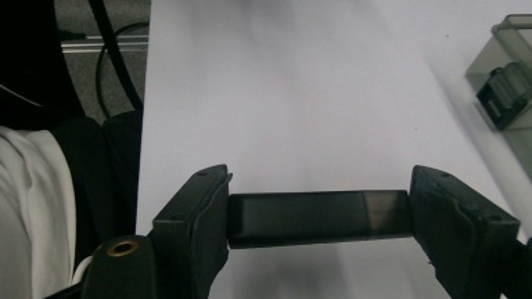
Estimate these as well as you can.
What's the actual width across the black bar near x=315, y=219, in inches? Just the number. 0.6
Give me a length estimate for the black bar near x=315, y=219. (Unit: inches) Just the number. 2.1
